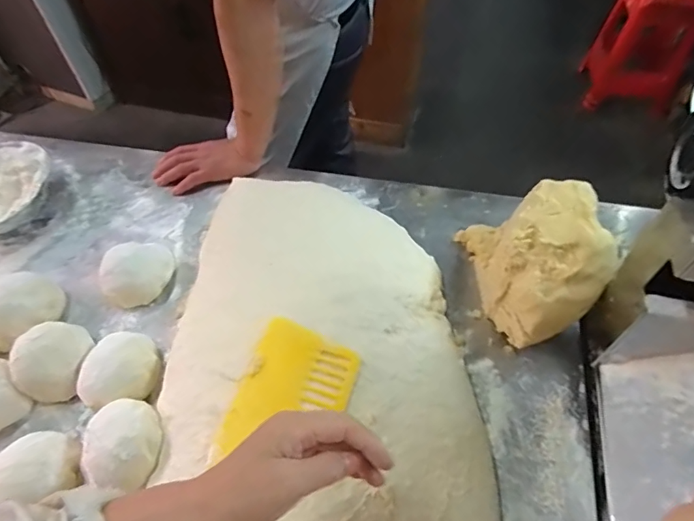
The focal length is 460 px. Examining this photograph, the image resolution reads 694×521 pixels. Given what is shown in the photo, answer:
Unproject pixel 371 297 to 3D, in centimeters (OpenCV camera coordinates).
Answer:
(3.0, 4.6, 57.3)

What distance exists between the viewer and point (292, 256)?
0.595 metres

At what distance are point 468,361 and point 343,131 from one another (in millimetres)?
871

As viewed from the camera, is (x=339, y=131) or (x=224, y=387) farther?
(x=339, y=131)

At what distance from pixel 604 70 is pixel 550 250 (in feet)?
6.235

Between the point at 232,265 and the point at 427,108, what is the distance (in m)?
1.731

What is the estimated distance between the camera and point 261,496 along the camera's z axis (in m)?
0.300

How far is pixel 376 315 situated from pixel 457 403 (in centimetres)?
13.5

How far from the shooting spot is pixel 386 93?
1.755 meters

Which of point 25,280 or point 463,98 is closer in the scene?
point 25,280

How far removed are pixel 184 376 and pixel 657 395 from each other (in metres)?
0.514

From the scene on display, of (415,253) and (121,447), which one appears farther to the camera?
(415,253)

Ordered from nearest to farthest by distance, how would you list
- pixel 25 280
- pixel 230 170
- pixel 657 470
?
pixel 657 470 → pixel 25 280 → pixel 230 170

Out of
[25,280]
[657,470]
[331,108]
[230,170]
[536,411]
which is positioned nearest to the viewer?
[657,470]

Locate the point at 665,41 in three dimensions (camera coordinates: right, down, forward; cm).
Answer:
(144.3, -98.9, 209.3)

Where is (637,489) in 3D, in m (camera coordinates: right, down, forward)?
(0.278, 0.220, 0.443)

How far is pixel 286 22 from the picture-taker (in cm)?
80.8

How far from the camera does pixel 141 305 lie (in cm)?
64.4

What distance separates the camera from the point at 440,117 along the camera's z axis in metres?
2.109

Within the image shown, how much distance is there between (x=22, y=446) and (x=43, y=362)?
94 mm

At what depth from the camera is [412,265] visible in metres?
0.626

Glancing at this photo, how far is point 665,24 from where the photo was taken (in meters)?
2.078

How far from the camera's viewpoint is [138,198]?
0.774 meters
